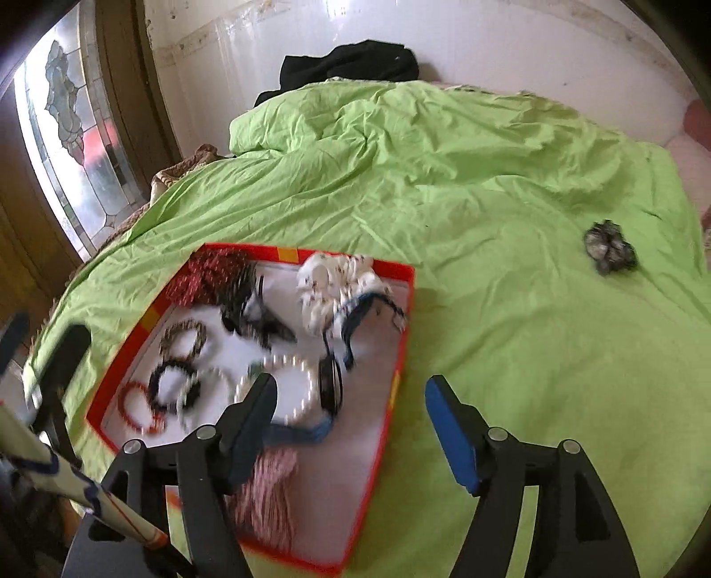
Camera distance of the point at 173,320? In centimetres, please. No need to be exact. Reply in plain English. From the lens, the point at 173,320 is about 26 centimetres away.
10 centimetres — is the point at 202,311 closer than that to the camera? No
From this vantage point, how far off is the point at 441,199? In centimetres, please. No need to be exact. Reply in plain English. From where the picture was taken, the point at 441,199 is about 36 centimetres away.
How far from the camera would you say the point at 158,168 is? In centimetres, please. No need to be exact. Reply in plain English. The estimated depth of the point at 158,168 from the camera is 79 centimetres.
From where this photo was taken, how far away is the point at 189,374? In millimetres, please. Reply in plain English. The camera is separated from the point at 189,374 by 205 millimetres.
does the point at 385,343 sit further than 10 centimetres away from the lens Yes
